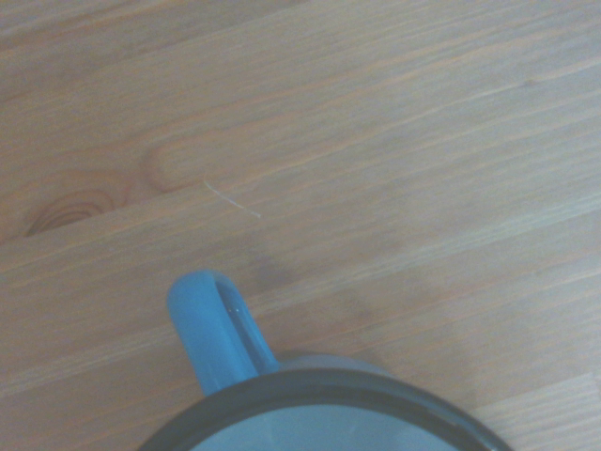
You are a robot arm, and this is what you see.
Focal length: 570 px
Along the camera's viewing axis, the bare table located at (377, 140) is 7.3 in out.
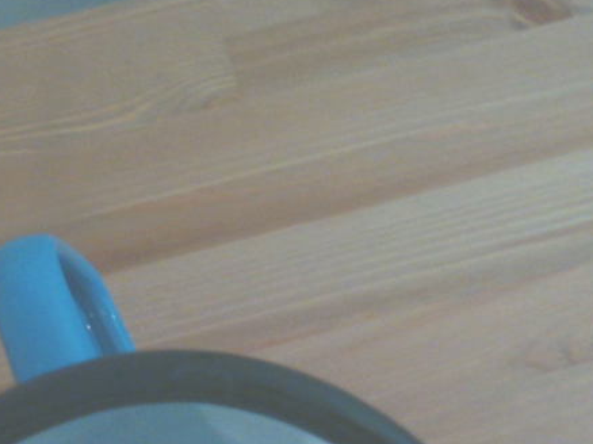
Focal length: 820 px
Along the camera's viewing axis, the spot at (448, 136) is 17.9 in out.
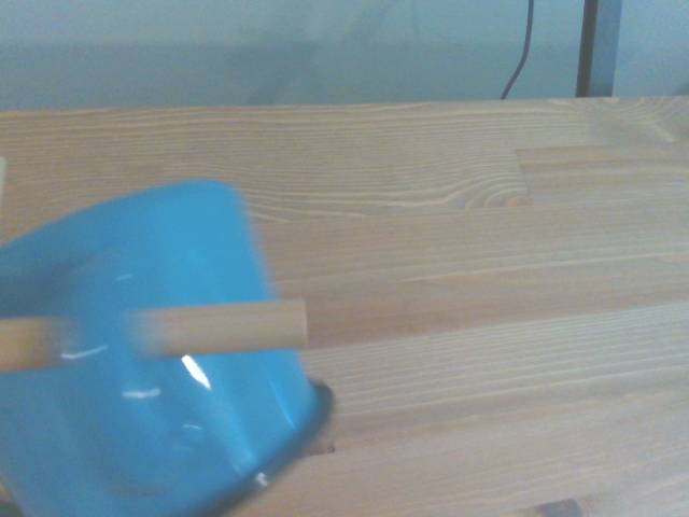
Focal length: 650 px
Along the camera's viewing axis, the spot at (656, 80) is 40.0 in out.
